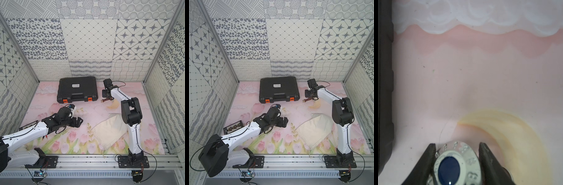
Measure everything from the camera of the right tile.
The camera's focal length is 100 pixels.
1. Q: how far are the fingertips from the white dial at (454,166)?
2.6 cm
